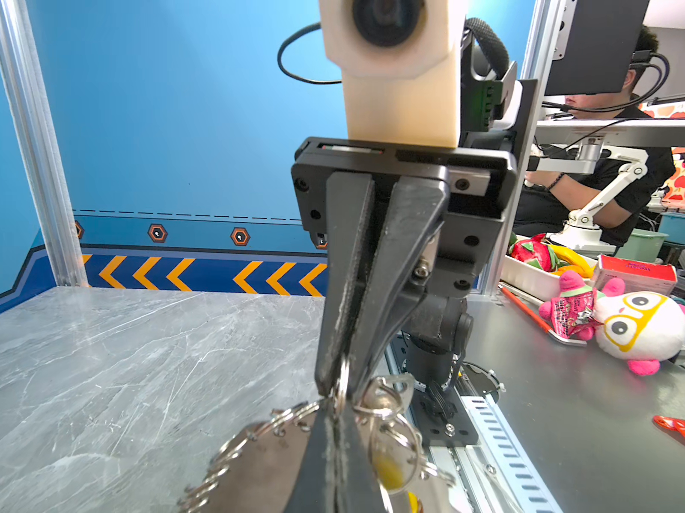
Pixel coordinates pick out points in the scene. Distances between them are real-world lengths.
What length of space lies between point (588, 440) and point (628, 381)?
0.184 meters

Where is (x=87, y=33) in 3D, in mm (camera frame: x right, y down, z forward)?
(-504, -414, 545)

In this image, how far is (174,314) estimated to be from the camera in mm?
552

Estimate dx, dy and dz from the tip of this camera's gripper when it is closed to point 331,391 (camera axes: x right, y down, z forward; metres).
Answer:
(0.000, -0.008, 0.001)

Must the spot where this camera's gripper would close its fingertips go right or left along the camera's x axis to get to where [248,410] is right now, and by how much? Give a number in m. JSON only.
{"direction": "left", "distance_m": 0.116}

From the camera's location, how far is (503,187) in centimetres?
12.4

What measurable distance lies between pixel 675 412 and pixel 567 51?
0.700 metres

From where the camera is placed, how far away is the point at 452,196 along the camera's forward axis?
13.8 centimetres

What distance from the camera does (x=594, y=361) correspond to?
511 mm

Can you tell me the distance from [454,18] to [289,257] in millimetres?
647

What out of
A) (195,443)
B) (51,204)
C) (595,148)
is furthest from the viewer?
(595,148)

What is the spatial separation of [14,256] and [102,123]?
31.3cm

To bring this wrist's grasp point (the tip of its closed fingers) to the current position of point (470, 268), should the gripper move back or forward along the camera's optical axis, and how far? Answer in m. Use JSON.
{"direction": "forward", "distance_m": 0.051}

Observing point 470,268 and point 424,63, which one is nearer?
point 424,63

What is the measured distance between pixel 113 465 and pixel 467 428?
0.394 meters

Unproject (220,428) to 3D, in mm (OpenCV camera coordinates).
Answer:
(-146, 191, 341)

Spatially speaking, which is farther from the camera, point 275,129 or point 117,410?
point 275,129

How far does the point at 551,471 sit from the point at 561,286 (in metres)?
0.412

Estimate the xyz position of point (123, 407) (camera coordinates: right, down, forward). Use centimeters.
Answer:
(-27.5, 17.7, 35.6)

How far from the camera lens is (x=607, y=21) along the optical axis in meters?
0.634

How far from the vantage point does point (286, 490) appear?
0.100 metres

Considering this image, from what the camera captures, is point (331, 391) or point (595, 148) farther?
point (595, 148)

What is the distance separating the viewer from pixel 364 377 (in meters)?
0.099

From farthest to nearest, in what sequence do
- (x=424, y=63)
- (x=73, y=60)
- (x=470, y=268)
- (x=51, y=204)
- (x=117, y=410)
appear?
(x=51, y=204) > (x=73, y=60) > (x=117, y=410) > (x=470, y=268) > (x=424, y=63)

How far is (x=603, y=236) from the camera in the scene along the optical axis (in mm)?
1132

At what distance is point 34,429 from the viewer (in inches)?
12.64

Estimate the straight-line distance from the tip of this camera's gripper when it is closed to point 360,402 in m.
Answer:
0.011
